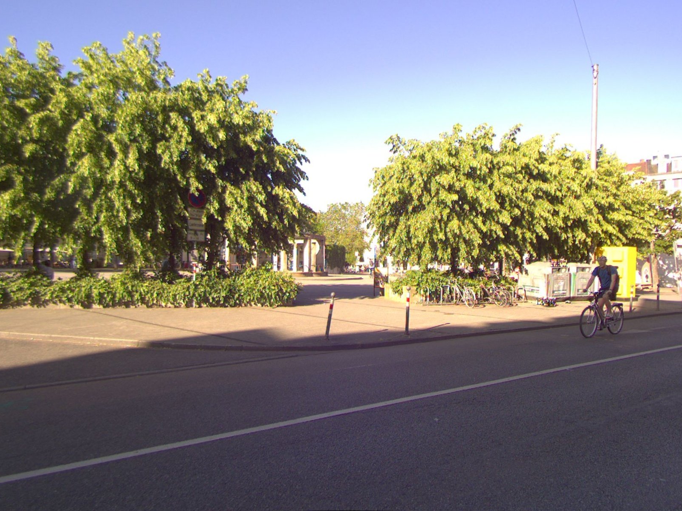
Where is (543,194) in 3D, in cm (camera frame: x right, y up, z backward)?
(881, 253, -1805)

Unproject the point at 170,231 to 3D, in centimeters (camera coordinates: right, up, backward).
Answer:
(-577, 77, -1435)

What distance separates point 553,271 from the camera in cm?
1687

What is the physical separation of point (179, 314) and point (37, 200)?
521cm

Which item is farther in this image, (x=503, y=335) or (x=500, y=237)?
(x=500, y=237)

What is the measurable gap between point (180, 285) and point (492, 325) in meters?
9.36

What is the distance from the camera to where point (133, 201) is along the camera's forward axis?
12571mm

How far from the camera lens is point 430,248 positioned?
16.2 metres

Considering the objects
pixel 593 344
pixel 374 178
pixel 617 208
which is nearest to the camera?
pixel 593 344

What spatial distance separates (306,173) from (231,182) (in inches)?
105

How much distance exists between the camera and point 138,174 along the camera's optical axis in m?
12.0

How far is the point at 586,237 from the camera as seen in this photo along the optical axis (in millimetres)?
18244

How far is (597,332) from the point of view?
983cm

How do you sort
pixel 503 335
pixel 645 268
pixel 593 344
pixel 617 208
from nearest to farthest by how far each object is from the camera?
pixel 593 344 < pixel 503 335 < pixel 617 208 < pixel 645 268

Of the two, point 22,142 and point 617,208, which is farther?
point 617,208

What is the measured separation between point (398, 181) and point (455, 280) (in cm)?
434

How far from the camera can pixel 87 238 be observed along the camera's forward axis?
1276 centimetres

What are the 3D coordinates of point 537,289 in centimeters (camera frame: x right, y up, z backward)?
(802, -134, -1691)

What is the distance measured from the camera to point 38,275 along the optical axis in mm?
13317

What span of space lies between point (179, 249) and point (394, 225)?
7.87m

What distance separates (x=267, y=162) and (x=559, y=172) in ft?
42.0

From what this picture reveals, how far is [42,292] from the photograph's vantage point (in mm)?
12584
